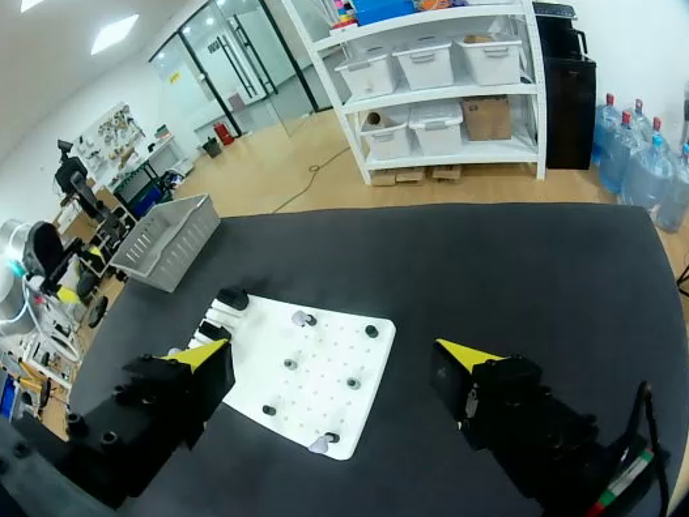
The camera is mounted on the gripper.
Input: How far away from the viewer does the board seen at (314,400) sit? Answer in cm. Roughly is fine. Number only.
Output: 26
Input: What's the camera depth reading for the box seen at (171,236)? Answer in cm. Roughly is fine. Number only.
Output: 48
Input: I'd like to know the distance between the board seen at (314,400) and point (412,372). Answer in cm. Roughly is fine. Number only.
Output: 11
Input: Judge whether point (493,250) lies more than 70 cm away from the camera. Reply YES or NO.
Output: NO
Input: Does point (398,234) sit beyond the 50 cm mark from the camera? Reply YES or NO.
Output: NO
Input: In this image, which is closer: point (157,59) or point (412,372)?
Output: point (412,372)
Input: I want to know how far point (143,200) is from the camera. Answer in cm. Roughly is fine. Number only.
Output: 292
Input: How much distance separates the camera from point (332,11)? Answer in cm. Roughly is fine. Number only.
Output: 112
